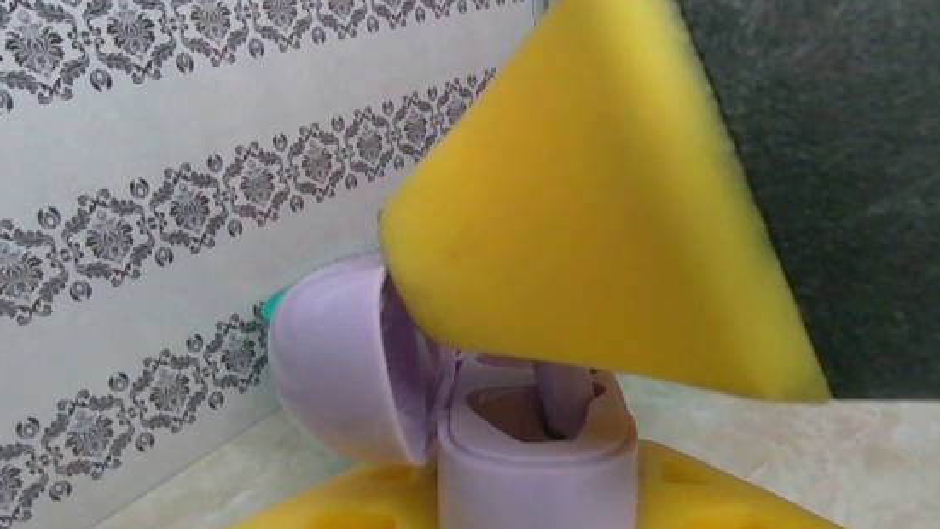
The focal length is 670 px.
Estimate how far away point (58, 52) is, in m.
0.434
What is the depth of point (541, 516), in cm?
6.4
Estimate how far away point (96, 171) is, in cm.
46.2
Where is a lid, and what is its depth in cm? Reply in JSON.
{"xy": [355, 371], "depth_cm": 6.4}
